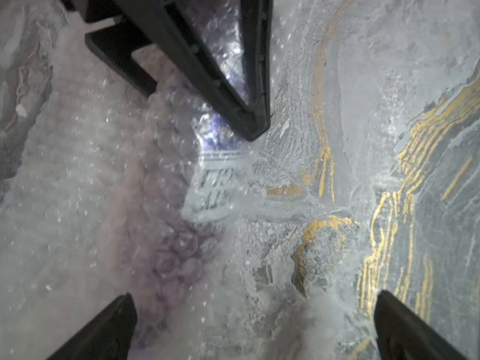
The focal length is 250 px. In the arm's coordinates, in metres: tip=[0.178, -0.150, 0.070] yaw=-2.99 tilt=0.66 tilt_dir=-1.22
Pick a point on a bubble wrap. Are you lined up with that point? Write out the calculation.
Bubble wrap: pixel (90, 205)
Where the gripper would land if it went straight down: (267, 268)
Gap right in the image ≈ -0.124 m
Gap up in the image ≈ 0.036 m
Image right, in the arm's axes = (cos(yaw), sin(yaw)) = (cos(-2.99), sin(-2.99)) = (-0.989, -0.151)
Image up, in the arm's axes = (-sin(yaw), cos(yaw)) = (0.151, -0.989)
Move = gap right * image right + gap up * image up = -0.124 * (-0.989, -0.151) + 0.036 * (0.151, -0.989) = (0.128, -0.017) m
Target = tip + move = (0.178, -0.150) + (0.128, -0.017) = (0.306, -0.167) m
Distance to move = sqrt(0.128^2 + (-0.017)^2) = 0.129 m
Lined up (within 0.02 m)? 0.129 >= 0.02, so no
